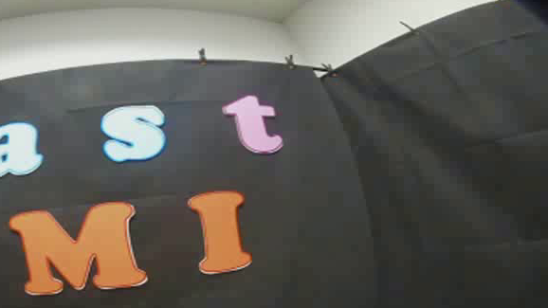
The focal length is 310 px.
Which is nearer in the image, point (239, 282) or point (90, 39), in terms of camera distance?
point (239, 282)

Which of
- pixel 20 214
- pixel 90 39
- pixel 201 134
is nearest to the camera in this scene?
pixel 20 214

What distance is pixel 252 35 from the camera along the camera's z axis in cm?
189.2

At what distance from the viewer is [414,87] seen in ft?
3.327

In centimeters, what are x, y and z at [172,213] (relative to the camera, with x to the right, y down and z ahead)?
(-28.9, 19.1, 83.3)

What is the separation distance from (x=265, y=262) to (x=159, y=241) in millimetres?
339

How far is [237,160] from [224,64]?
1.399 feet

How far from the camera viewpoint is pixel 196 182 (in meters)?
0.897

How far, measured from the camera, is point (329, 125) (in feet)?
3.925

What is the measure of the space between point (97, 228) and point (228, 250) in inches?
15.41

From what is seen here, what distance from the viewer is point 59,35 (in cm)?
132.7

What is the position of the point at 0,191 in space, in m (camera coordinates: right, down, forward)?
(-0.773, 0.073, 0.636)

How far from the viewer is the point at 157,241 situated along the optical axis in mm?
788

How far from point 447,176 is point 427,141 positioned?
149 mm

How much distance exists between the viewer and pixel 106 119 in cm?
84.6

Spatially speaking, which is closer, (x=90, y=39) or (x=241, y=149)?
(x=241, y=149)

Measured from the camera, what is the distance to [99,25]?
1.460 meters

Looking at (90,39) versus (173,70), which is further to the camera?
(90,39)

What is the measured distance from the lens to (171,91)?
97.3 cm

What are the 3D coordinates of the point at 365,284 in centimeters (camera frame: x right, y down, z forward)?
(36.6, 52.4, 103.0)

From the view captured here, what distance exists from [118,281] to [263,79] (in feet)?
3.057

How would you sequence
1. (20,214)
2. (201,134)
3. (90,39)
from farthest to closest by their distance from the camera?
(90,39) → (201,134) → (20,214)

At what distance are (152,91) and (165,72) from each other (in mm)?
102
